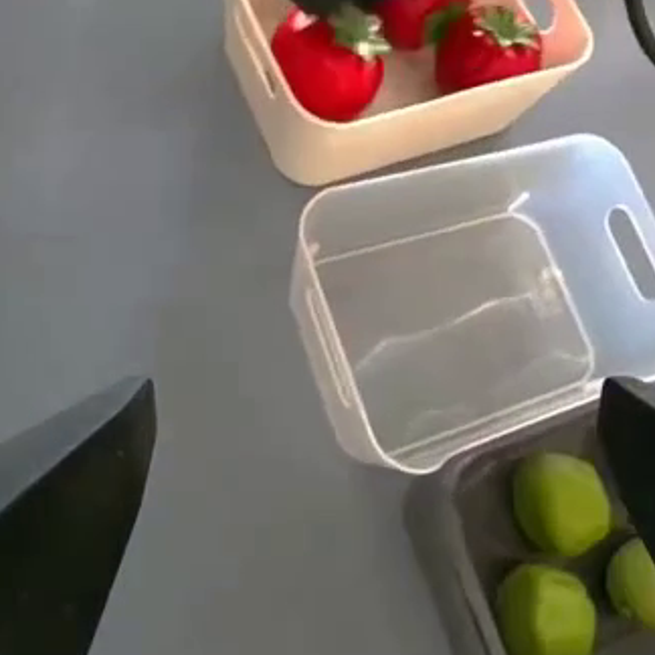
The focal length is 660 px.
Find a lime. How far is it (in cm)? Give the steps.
Location: (563, 504)
Edges: (562, 455), (562, 554)
Size in pixels = 554 - 455 = 99 px
Physical size ~ 5.1 cm
Depth = focal length * physical size / size in pixels = 660 * 5.1 / 99 = 34.0 cm
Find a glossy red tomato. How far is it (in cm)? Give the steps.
Location: (328, 51)
Edges: (277, 64), (383, 64)
Size in pixels = 383 - 277 = 106 px
Physical size ~ 5.9 cm
Depth = focal length * physical size / size in pixels = 660 * 5.9 / 106 = 36.7 cm
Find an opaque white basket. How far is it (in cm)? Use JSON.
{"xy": [419, 122], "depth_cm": 36.7}
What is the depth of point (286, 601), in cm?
33.5
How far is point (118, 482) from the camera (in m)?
0.09
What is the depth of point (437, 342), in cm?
39.8
